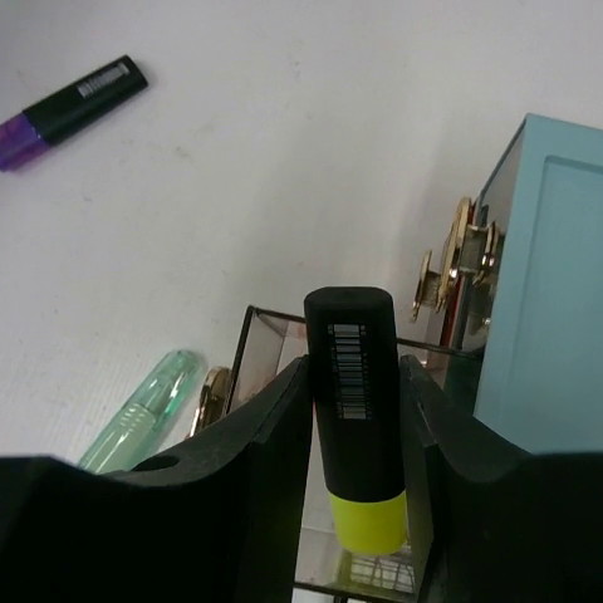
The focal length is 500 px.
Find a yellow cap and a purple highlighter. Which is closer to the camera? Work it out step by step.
Yellow cap: pixel (369, 528), depth ≈ 16.2 cm
Purple highlighter: pixel (52, 119), depth ≈ 29.9 cm
Comparison: 16.2 < 29.9
Closer to the camera: yellow cap
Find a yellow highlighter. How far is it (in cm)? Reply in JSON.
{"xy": [353, 376], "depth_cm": 13.8}
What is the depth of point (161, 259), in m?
0.301
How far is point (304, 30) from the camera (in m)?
0.333
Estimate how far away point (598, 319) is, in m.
0.154
